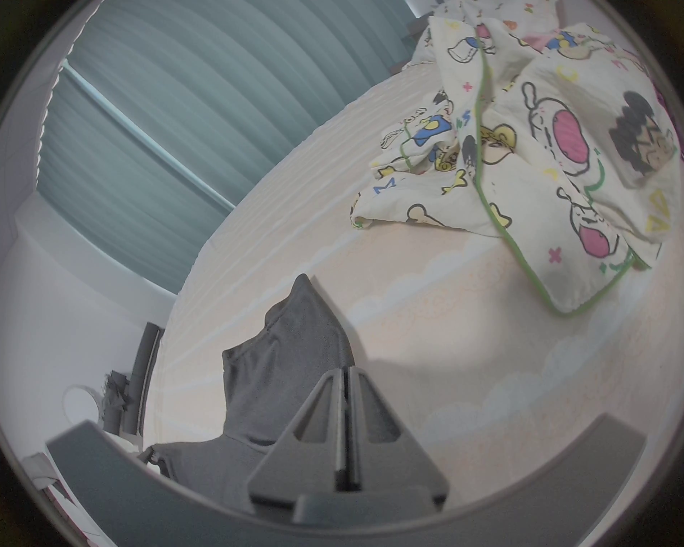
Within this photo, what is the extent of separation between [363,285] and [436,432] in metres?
0.099

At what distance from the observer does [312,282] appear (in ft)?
0.562

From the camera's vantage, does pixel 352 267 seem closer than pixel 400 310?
No

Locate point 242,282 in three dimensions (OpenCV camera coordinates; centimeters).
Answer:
(-16.2, 1.4, 28.3)

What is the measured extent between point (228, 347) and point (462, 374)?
0.256 meters

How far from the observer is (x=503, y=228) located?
7.5 centimetres

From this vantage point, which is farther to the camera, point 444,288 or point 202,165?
point 202,165

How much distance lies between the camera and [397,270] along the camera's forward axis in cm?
12.3

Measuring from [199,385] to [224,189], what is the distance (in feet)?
4.613

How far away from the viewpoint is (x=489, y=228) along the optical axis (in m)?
0.089

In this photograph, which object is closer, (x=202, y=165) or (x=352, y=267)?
(x=352, y=267)

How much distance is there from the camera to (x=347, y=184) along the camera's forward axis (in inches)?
9.08

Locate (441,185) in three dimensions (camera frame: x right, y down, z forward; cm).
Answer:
(6.3, -5.6, 10.3)

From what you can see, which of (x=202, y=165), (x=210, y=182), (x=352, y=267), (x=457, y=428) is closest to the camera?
(x=457, y=428)

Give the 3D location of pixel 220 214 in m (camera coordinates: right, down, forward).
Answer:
(-0.988, -0.479, 1.315)

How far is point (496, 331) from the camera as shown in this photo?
0.071 metres

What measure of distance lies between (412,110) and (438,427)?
40.9cm

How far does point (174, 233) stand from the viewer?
1.307m

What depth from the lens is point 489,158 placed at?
0.268 feet

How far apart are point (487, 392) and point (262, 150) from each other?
1.443 m

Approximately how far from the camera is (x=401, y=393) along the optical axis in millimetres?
84

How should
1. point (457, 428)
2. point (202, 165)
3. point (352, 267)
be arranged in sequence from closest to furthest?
point (457, 428) < point (352, 267) < point (202, 165)

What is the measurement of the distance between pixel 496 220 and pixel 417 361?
0.084 metres
